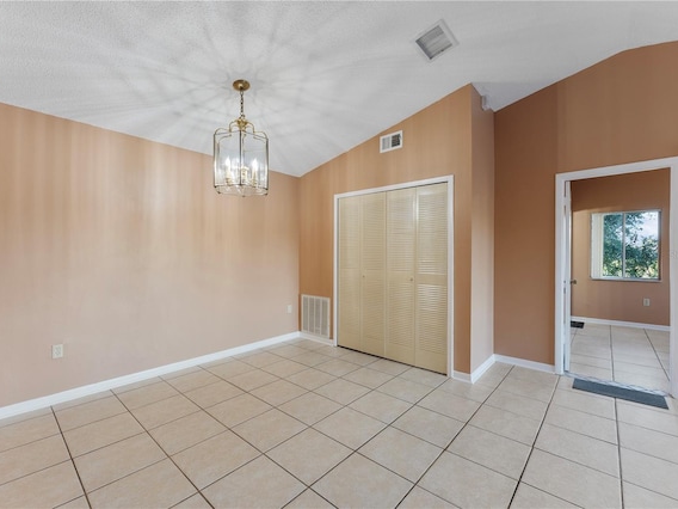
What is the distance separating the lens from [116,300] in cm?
315

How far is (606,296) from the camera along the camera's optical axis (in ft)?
19.0

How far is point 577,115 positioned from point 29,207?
5.36m

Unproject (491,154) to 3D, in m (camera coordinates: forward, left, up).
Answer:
(3.90, -1.83, 1.20)

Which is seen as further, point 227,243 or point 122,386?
point 227,243

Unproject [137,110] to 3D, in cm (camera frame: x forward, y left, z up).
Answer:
(287, 186, 132)

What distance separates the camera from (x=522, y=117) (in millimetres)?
3796

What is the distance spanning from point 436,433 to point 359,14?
9.98ft

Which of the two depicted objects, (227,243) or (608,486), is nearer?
(608,486)

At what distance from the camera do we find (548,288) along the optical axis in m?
3.63

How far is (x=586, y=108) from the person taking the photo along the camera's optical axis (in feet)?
11.2

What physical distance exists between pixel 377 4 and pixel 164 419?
347 centimetres

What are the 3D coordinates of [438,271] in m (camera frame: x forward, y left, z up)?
(3.53, -1.09, -0.19)

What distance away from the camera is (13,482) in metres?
1.83

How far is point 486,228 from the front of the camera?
12.3 feet

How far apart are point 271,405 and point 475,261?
2479 mm

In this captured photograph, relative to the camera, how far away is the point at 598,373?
355 centimetres

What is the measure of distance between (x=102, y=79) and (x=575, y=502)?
4179 mm

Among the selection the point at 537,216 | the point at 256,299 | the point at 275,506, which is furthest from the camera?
the point at 256,299

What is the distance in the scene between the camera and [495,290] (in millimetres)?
3972

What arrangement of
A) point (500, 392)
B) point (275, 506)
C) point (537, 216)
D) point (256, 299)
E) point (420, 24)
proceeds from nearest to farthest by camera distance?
point (275, 506) → point (420, 24) → point (500, 392) → point (537, 216) → point (256, 299)

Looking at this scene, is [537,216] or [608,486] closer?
[608,486]

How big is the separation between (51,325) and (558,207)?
16.9ft
